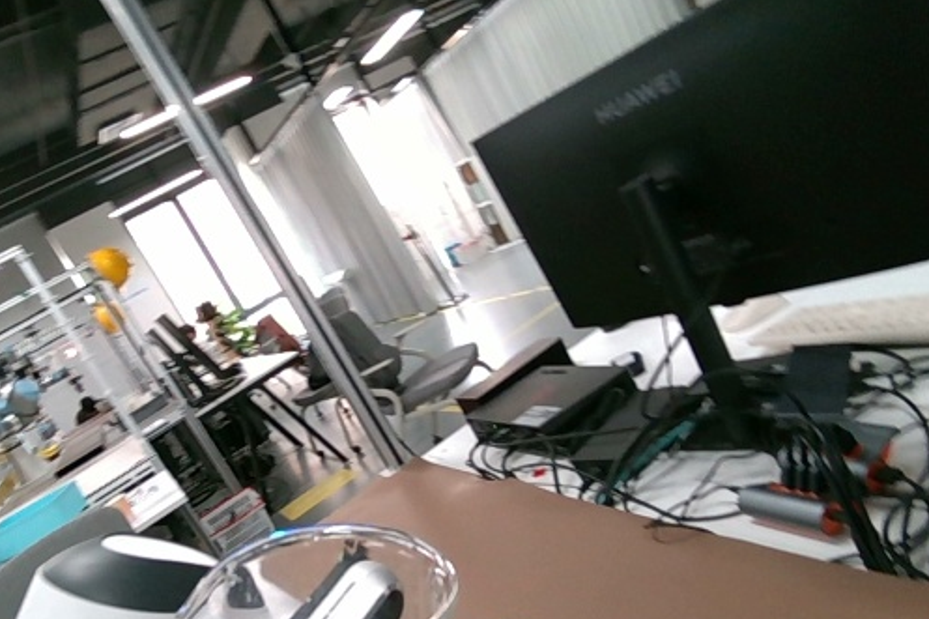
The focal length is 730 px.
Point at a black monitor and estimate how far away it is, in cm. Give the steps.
Position in the image: (786, 143)
Edge pixels: (680, 22), (829, 279)
Apparent size = √((829 − 680)² + (279 − 22)²) = 297 px
Real size ≈ 31.1 cm
Distance = focal length × real size / apparent size = 730 × 31.1 / 297 = 76.4 cm
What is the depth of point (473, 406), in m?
1.328
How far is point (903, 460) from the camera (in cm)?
67.2
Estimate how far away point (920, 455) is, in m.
0.665
